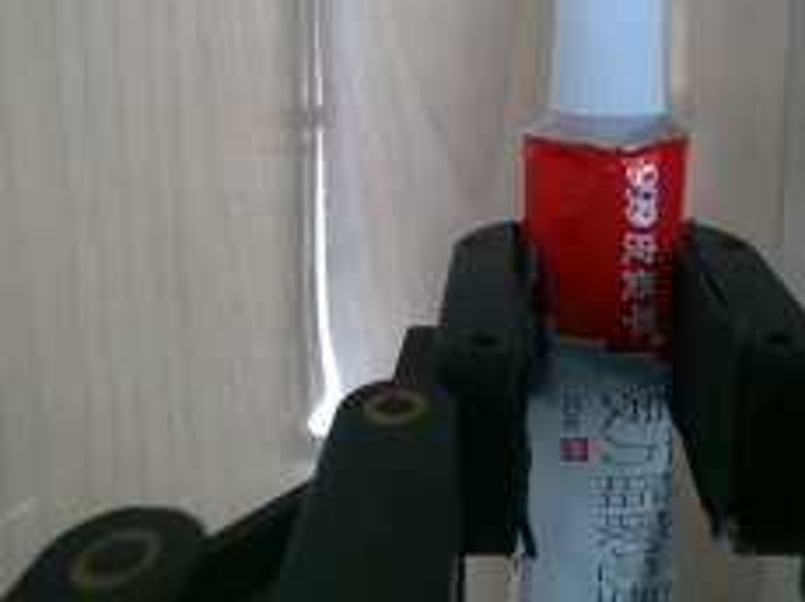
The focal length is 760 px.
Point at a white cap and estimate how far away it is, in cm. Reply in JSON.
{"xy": [607, 47], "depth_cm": 9.1}
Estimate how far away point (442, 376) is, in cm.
7.6
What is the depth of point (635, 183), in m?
0.091
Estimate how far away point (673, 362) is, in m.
0.097
